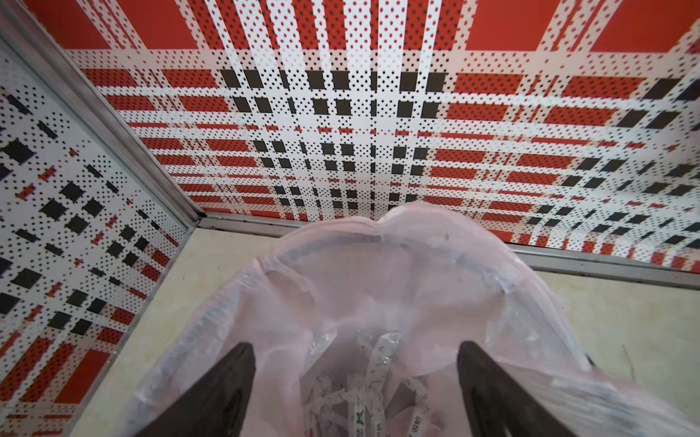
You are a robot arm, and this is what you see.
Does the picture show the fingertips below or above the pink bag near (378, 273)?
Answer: below
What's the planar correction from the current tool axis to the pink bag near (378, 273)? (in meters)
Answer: 0.018 m right, 0.030 m down
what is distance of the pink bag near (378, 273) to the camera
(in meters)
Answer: 0.182 m
